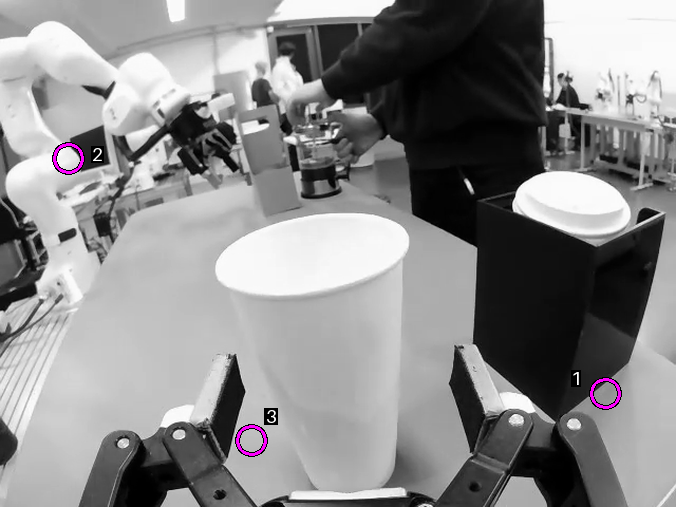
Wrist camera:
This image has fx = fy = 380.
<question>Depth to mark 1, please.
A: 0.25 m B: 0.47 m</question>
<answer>A: 0.25 m</answer>
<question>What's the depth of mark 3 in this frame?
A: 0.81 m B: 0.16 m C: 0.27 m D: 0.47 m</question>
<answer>C: 0.27 m</answer>
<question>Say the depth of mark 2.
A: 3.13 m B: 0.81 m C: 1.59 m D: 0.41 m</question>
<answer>B: 0.81 m</answer>
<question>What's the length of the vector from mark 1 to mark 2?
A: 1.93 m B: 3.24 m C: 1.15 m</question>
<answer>C: 1.15 m</answer>
